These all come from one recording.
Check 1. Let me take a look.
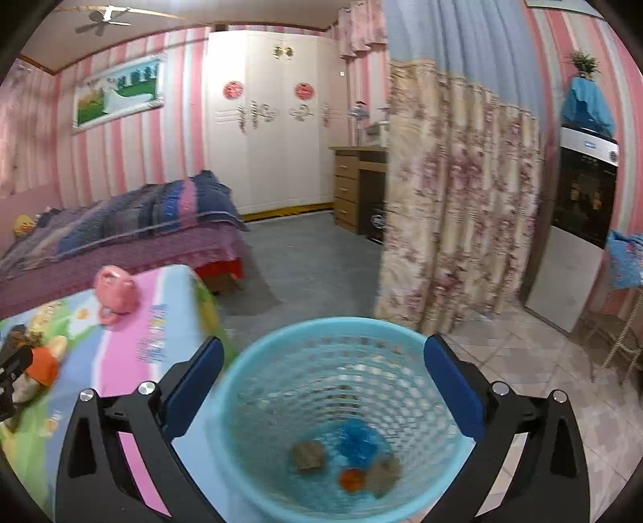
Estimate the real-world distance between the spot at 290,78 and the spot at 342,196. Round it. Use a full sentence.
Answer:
The real-world distance between the spot at 290,78 and the spot at 342,196 is approximately 144 centimetres.
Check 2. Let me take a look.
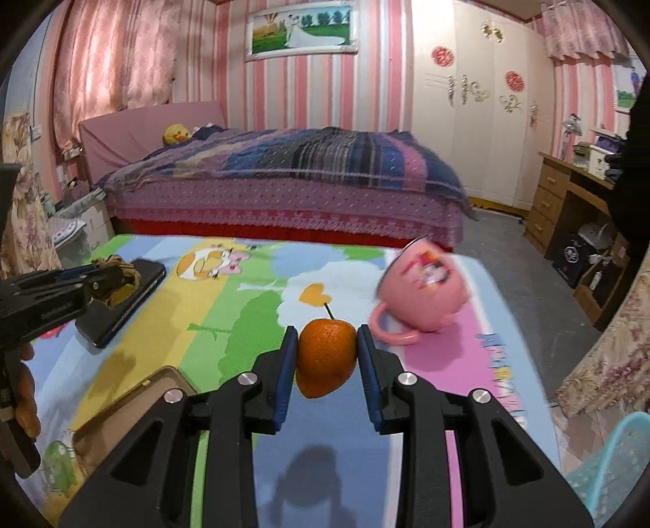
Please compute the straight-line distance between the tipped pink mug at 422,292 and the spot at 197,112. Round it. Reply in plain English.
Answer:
Straight-line distance, the tipped pink mug at 422,292 to the spot at 197,112: 298 centimetres.
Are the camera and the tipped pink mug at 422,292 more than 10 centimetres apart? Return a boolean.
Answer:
True
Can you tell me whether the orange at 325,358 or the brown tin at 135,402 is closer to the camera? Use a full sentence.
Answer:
In the depth comparison of the orange at 325,358 and the brown tin at 135,402, the closer one is the orange.
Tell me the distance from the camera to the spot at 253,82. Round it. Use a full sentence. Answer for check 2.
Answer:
In camera coordinates, the spot at 253,82 has a depth of 230 centimetres.
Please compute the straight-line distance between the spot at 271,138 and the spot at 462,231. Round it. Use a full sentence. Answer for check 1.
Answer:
Going straight from the spot at 271,138 to the spot at 462,231 covers 217 centimetres.
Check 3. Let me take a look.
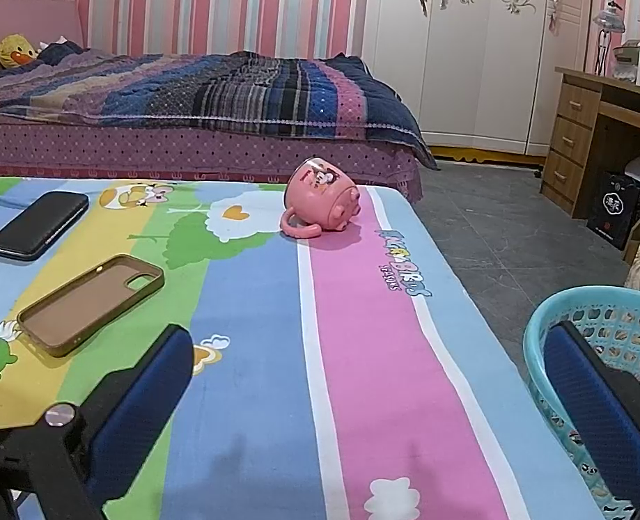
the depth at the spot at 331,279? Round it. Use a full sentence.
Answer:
Looking through the camera, the spot at 331,279 is about 43 centimetres away.
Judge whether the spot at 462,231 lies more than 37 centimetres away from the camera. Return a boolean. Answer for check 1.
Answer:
True
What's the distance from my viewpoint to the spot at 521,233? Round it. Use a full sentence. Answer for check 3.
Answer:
The distance from the camera to the spot at 521,233 is 172 centimetres.
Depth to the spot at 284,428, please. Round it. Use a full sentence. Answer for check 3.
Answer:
The depth at the spot at 284,428 is 27 centimetres.
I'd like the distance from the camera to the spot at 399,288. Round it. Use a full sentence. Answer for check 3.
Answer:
In camera coordinates, the spot at 399,288 has a depth of 42 centimetres.
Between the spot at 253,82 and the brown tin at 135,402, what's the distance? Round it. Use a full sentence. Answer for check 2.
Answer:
The spot at 253,82 and the brown tin at 135,402 sit about 324 centimetres from each other.
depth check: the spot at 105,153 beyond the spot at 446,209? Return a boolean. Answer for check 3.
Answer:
False
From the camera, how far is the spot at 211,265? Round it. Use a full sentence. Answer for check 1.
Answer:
The photo places the spot at 211,265 at a depth of 111 centimetres.
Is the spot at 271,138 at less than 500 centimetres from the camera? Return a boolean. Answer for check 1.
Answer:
True
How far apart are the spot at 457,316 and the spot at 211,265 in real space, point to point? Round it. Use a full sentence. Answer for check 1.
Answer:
The segment joining the spot at 457,316 and the spot at 211,265 has a length of 112 centimetres.
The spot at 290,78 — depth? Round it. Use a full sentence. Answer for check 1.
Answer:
Along the camera's viewing axis, the spot at 290,78 is 205 centimetres out.
